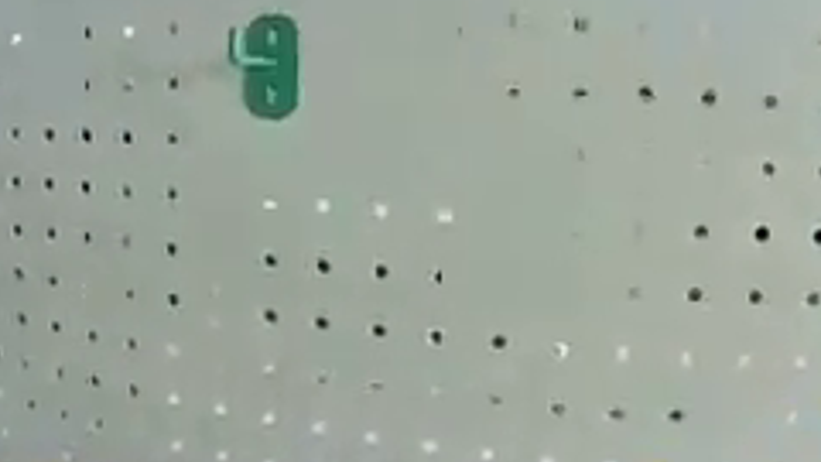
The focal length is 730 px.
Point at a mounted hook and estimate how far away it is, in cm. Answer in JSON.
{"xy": [268, 70], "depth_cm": 30.8}
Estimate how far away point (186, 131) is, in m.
0.33
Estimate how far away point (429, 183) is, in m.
0.29
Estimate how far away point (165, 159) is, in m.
0.33
